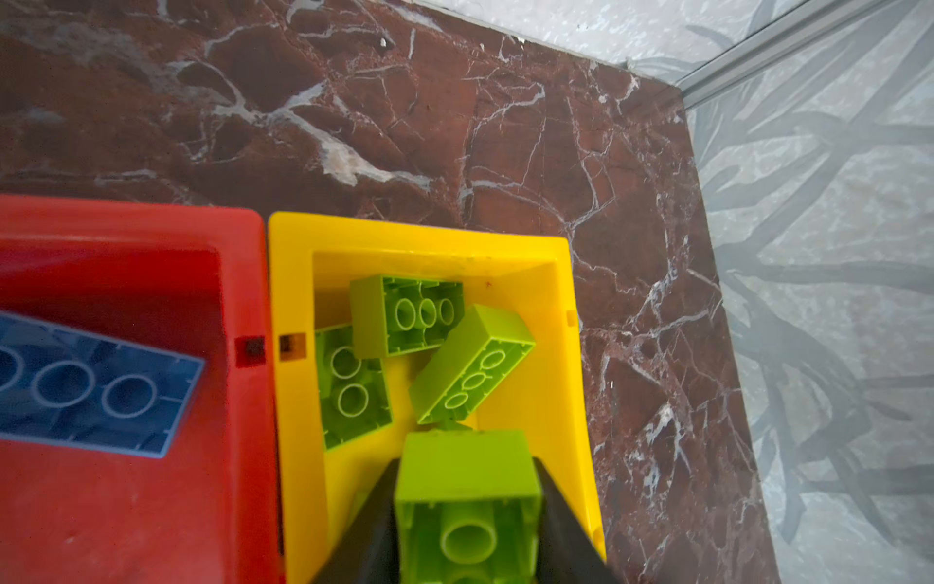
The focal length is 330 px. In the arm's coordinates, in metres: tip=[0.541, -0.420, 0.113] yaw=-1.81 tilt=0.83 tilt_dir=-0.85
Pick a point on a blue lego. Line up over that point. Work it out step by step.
Blue lego: pixel (95, 392)
Going straight down, the gripper lands at: (462, 480)
Gap right in the picture ≈ -0.096 m
Gap up in the picture ≈ 0.022 m
Picture right, in the arm's axes = (cos(yaw), sin(yaw)) = (cos(-1.81), sin(-1.81)) = (-0.237, -0.972)
Picture up, in the arm's axes = (-sin(yaw), cos(yaw)) = (0.972, -0.237)
Move = gap right · picture right + gap up · picture up = -0.096 · (-0.237, -0.972) + 0.022 · (0.972, -0.237) = (0.044, 0.088) m
New position = tip + move = (0.541, -0.420) + (0.044, 0.088) = (0.585, -0.332) m
Distance to move = √(0.044² + 0.088²) = 0.098 m
Lined up to begin with (within 0.02 m)? 0.098 ≥ 0.02, so no
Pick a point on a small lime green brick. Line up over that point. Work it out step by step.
Small lime green brick: pixel (491, 341)
Going straight down, the gripper lands at: (462, 480)
Gap right in the picture ≈ 0.036 m
Gap up in the picture ≈ 0.039 m
Picture right, in the arm's axes = (cos(yaw), sin(yaw)) = (cos(-1.81), sin(-1.81)) = (-0.237, -0.972)
Picture up, in the arm's axes = (-sin(yaw), cos(yaw)) = (0.972, -0.237)
Move = gap right · picture right + gap up · picture up = 0.036 · (-0.237, -0.972) + 0.039 · (0.972, -0.237) = (0.029, -0.044) m
New position = tip + move = (0.541, -0.420) + (0.029, -0.044) = (0.570, -0.464) m
Distance to move = √(0.029² + (-0.044)²) = 0.053 m
Lined up to begin with (within 0.02 m)? 0.053 ≥ 0.02, so no
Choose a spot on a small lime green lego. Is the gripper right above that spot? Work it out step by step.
Small lime green lego: pixel (351, 382)
Going straight down, the gripper lands at: (462, 480)
Gap right in the picture ≈ -0.015 m
Gap up in the picture ≈ 0.022 m
Picture right, in the arm's axes = (cos(yaw), sin(yaw)) = (cos(-1.81), sin(-1.81)) = (-0.237, -0.972)
Picture up, in the arm's axes = (-sin(yaw), cos(yaw)) = (0.972, -0.237)
Move = gap right · picture right + gap up · picture up = -0.015 · (-0.237, -0.972) + 0.022 · (0.972, -0.237) = (0.025, 0.009) m
New position = tip + move = (0.541, -0.420) + (0.025, 0.009) = (0.566, -0.411) m
Distance to move = √(0.025² + 0.009²) = 0.027 m
Lined up (within 0.02 m)? 0.027 ≥ 0.02, so no
